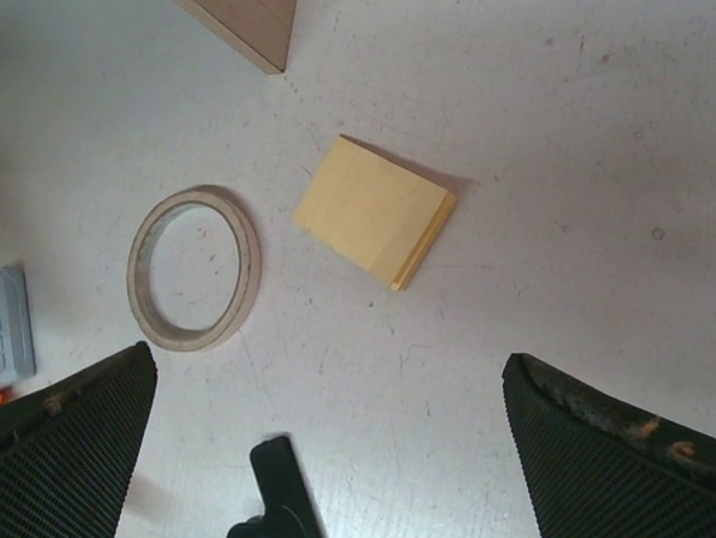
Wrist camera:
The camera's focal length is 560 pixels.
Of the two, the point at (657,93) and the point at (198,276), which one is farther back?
The point at (198,276) is deeper.
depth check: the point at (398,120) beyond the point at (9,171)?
no
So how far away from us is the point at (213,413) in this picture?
11.9 in, roughly.
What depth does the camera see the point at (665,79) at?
Depth: 9.2 in.
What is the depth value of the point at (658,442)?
I'd estimate 3.4 in.
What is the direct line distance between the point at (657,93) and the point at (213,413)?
The distance is about 10.2 in.
